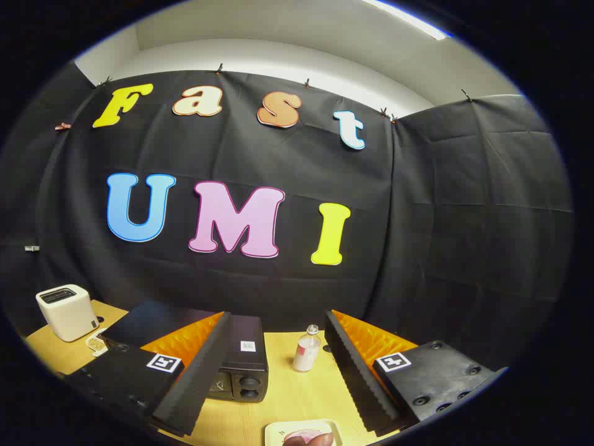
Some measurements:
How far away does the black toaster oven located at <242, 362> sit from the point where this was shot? ~26.5 centimetres
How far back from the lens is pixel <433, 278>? ~74.3 centimetres
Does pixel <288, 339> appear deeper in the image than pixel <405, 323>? Nope
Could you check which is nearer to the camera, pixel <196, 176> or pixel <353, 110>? Pixel <196, 176>
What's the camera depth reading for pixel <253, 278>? ~77.5 centimetres
